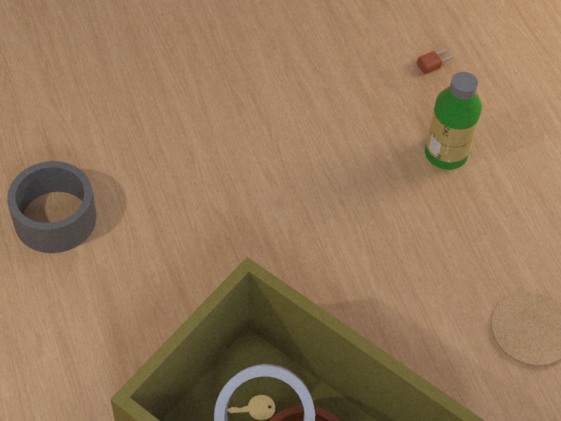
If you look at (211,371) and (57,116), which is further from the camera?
(57,116)

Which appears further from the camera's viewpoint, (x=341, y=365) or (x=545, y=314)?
(x=545, y=314)

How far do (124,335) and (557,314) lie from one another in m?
0.474

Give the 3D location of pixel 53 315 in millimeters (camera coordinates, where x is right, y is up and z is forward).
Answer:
(-246, -114, 1205)

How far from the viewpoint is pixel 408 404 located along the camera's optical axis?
1.074m

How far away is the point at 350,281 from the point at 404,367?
207mm

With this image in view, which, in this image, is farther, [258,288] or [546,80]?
[546,80]

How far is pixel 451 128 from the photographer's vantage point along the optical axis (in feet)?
4.180

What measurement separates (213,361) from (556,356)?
0.368 metres

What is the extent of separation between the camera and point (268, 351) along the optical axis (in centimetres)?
118.6

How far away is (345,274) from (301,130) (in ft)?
0.689

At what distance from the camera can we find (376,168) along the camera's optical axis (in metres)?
1.334

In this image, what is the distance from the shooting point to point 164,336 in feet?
3.922

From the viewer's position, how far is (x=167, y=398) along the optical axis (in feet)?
3.656

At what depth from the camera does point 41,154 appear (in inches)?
52.27

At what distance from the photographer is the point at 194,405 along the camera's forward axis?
3.765ft

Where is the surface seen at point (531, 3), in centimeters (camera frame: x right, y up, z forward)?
(33.9, 28.0, 150.2)
